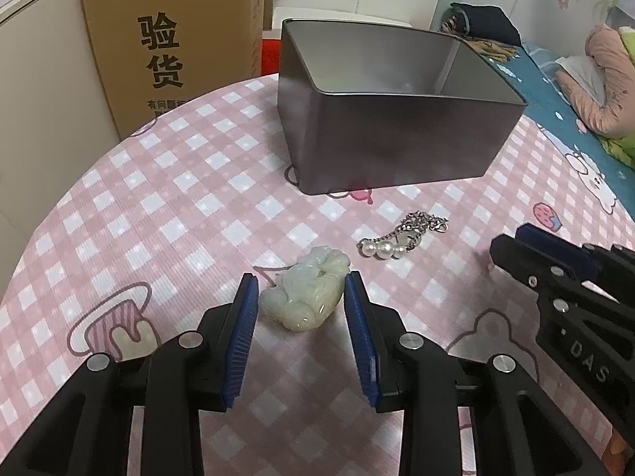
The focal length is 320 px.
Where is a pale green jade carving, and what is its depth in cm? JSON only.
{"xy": [305, 295], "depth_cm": 12.1}
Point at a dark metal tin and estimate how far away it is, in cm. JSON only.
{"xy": [397, 116], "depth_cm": 14.4}
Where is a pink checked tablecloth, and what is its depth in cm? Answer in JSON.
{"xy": [180, 188], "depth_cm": 17.7}
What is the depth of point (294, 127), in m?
0.180
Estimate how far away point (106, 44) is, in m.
0.650
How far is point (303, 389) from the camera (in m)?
0.119
